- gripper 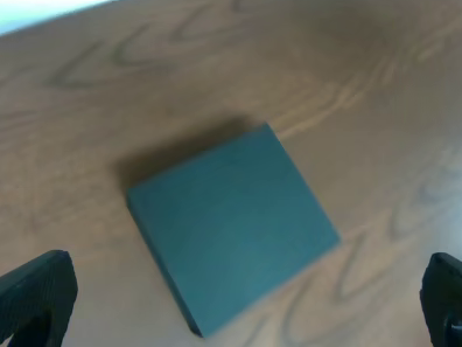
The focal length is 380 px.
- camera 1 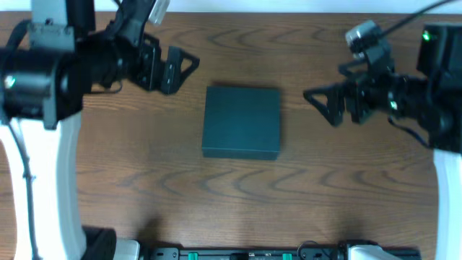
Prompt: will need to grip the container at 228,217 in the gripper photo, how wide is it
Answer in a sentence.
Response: I'd put it at 20.7 cm.

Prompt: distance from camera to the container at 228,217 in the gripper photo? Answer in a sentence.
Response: The container at 228,217 in the gripper photo sits about 44.9 cm away.

